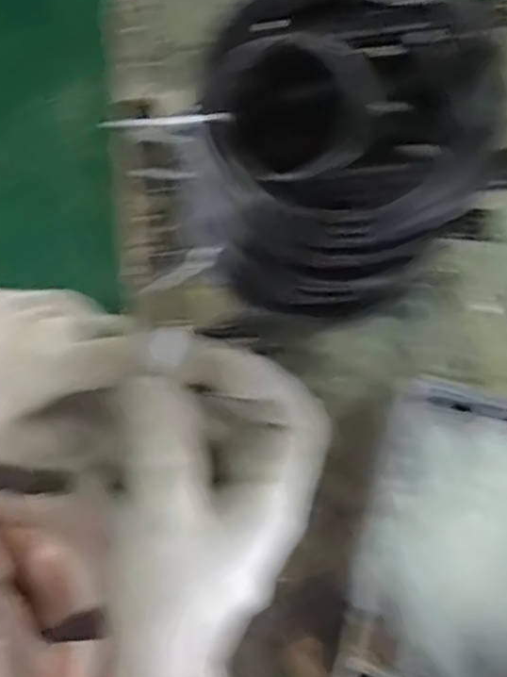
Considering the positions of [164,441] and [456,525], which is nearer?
[164,441]

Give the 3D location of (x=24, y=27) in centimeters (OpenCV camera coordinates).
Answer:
(-62.6, -84.7, 170.4)

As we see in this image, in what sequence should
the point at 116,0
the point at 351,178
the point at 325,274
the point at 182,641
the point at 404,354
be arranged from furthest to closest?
the point at 116,0 > the point at 404,354 > the point at 325,274 > the point at 351,178 > the point at 182,641

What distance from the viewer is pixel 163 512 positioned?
0.26 metres

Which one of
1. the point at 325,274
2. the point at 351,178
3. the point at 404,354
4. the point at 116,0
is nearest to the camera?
the point at 351,178

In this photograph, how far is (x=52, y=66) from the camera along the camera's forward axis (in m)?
1.74

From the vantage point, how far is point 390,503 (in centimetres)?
56.3

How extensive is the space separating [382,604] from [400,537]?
0.187 ft

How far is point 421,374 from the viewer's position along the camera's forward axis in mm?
592

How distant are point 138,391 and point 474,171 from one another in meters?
0.32

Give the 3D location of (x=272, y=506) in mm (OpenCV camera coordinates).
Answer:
(7, 70, 277)

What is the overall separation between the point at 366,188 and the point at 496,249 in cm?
21.5

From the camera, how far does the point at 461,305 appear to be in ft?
2.06

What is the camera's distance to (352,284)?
0.56 m

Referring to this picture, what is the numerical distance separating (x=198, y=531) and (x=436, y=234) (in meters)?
0.34

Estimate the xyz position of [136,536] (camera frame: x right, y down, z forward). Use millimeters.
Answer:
(-48, 80, 265)

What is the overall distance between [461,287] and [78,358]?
450mm

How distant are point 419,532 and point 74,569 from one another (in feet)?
0.94

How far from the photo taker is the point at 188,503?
0.26 metres

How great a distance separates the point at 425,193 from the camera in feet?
1.60

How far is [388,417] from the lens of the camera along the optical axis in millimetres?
585

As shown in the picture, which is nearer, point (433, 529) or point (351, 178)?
point (351, 178)

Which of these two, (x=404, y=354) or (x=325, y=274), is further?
(x=404, y=354)
